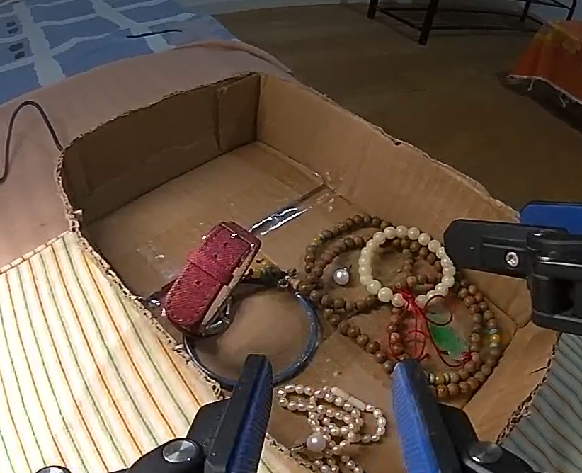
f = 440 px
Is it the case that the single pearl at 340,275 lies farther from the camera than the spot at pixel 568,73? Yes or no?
No
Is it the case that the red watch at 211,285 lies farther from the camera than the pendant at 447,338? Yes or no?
No
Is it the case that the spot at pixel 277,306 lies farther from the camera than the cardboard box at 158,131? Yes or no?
No
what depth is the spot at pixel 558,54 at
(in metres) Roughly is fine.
1.17 m or so.
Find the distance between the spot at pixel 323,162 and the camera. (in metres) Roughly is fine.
0.31 m, roughly.
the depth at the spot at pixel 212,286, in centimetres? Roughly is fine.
Maybe 18 cm.
